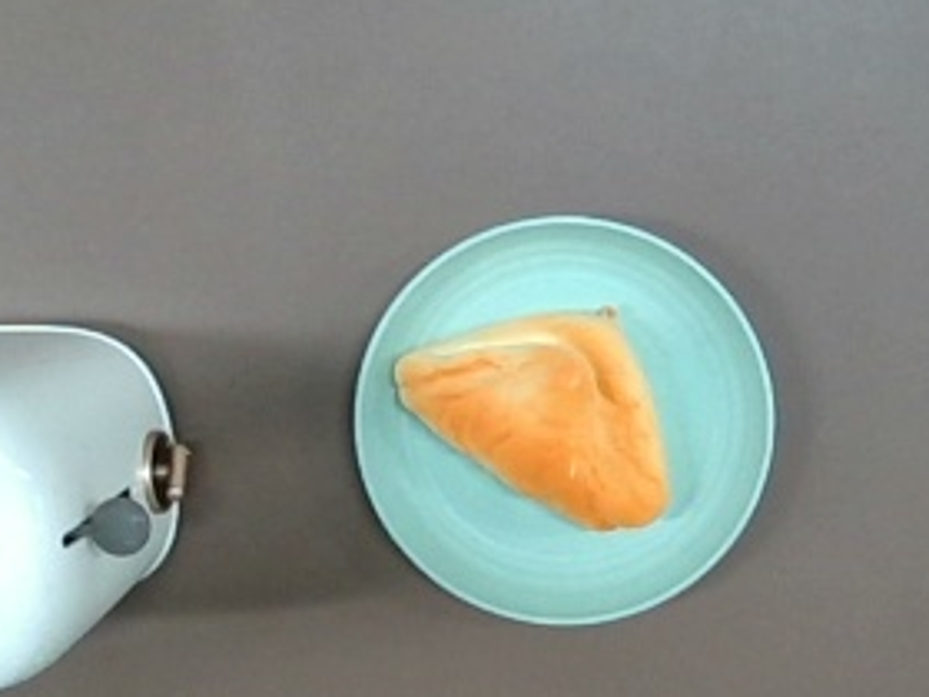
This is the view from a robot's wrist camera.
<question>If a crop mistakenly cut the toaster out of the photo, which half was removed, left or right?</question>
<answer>left</answer>
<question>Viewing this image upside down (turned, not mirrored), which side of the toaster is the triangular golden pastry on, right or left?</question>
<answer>left</answer>
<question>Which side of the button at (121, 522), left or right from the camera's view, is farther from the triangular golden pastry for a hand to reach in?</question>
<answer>left</answer>
